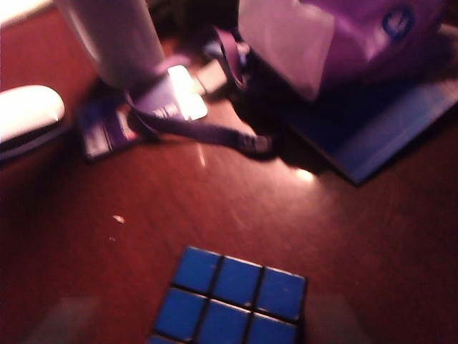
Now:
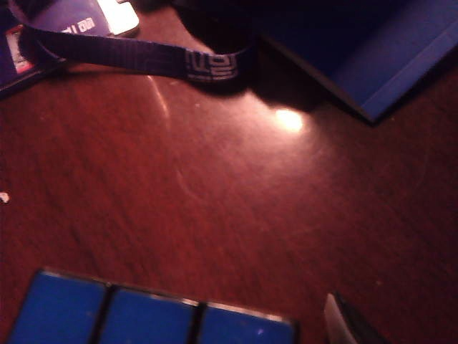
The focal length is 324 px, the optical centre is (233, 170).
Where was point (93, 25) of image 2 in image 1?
[176, 109]
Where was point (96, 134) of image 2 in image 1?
[179, 181]
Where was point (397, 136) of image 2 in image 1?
[373, 194]
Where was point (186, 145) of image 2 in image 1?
[237, 192]
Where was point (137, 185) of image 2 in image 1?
[206, 216]
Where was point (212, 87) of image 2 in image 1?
[255, 155]
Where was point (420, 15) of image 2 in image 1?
[390, 118]
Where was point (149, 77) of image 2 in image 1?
[213, 146]
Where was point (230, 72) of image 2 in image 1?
[267, 147]
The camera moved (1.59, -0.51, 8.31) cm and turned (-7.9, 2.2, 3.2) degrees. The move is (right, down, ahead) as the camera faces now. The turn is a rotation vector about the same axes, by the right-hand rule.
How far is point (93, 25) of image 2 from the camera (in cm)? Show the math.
Same point in image 1: (176, 109)
Lens distortion: small
With the camera's turn undone = (176, 109) rotated by (7.9, -2.2, -3.2) degrees = (156, 64)
Parallax in x = 156 - 93 = 63 px
Pixels from centre = 156 - 233 = -77 px
Depth = (focal length * move right - pixels from centre * move ahead) / parallax = (324 * 1.59 - (-77) * 8.31) / 63 = (515.16 - (-639.87)) / 63 = 1155.03 / 63 = 18.3 cm
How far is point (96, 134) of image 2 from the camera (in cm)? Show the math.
Same point in image 1: (179, 181)
Lens distortion: small
With the camera's turn undone = (179, 181) rotated by (7.9, -2.2, -3.2) degrees = (165, 140)
Parallax in x = 165 - 96 = 69 px
Pixels from centre = 165 - 233 = -68 px
Depth = (focal length * move right - pixels from centre * move ahead) / parallax = (324 * 1.59 - (-68) * 8.31) / 69 = (515.16 - (-565.08)) / 69 = 1080.24 / 69 = 15.7 cm
